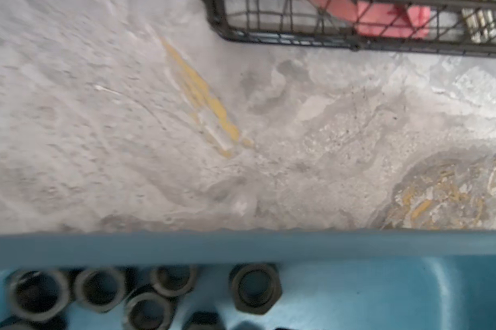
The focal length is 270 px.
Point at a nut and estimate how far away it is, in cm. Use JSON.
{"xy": [256, 285], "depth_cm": 11.3}
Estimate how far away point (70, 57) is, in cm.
10.5
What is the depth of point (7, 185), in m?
0.104
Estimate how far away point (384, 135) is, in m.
0.129
